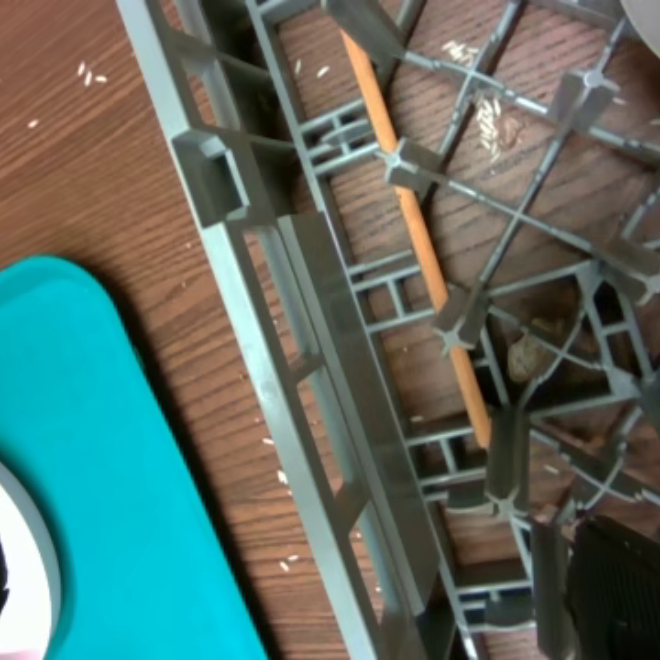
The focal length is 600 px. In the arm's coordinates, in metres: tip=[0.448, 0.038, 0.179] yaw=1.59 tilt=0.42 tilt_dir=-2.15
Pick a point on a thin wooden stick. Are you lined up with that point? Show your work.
Thin wooden stick: at (360, 63)
Going straight down, the gripper lands at: (429, 330)
Gap right in the image ~ -0.028 m
Gap up in the image ~ 0.108 m
Image right, in the arm's axes = (cos(yaw), sin(yaw)) = (cos(1.59), sin(1.59)) = (-0.019, 1.000)
Image up, in the arm's axes = (-sin(yaw), cos(yaw)) = (-1.000, -0.019)
Move = gap right * image right + gap up * image up = -0.028 * (-0.019, 1.000) + 0.108 * (-1.000, -0.019) = (-0.107, -0.030) m
New position = tip + move = (0.448, 0.038) + (-0.107, -0.030) = (0.341, 0.008) m
Length of the move = sqrt((-0.107)**2 + (-0.030)**2) = 0.111 m
Lined up (within 0.02 m)? 0.111 >= 0.02, so no
